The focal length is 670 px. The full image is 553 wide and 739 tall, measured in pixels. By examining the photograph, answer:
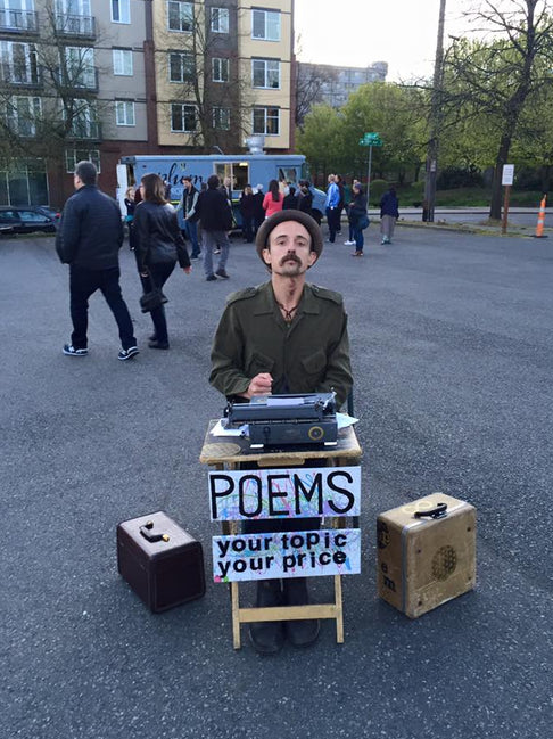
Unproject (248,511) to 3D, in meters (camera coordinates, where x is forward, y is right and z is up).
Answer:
(2.77, -0.11, -0.58)

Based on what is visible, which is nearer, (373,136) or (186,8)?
(373,136)

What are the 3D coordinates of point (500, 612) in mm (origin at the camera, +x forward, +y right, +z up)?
(3077, 1024, -1110)

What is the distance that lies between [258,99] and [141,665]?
42351 millimetres

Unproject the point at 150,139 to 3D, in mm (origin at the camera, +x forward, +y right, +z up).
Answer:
(40205, -7554, 13816)

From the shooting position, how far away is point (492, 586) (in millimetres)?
3273

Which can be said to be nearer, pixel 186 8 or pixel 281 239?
pixel 281 239

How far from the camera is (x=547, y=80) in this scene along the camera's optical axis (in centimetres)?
2318

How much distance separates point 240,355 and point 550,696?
1.90 metres

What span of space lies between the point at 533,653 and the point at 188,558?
1.56 m

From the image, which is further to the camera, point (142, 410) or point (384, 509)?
point (142, 410)

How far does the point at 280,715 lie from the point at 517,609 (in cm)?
125

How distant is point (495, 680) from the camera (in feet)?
8.71

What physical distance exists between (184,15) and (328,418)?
42.1 m

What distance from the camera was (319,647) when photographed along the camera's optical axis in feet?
9.47

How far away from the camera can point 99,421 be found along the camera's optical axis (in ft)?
18.2

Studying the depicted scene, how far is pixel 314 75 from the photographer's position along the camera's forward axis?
68.9 meters

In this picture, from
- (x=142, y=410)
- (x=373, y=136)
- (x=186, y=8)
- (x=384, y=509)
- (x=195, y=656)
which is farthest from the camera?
(x=186, y=8)

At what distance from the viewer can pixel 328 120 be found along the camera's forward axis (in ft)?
210

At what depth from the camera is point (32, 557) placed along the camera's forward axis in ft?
11.7

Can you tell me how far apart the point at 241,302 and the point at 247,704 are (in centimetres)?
168

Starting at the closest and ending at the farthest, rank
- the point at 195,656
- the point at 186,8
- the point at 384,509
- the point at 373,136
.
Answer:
the point at 195,656 < the point at 384,509 < the point at 373,136 < the point at 186,8

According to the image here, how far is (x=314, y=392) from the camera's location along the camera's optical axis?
3.18 metres
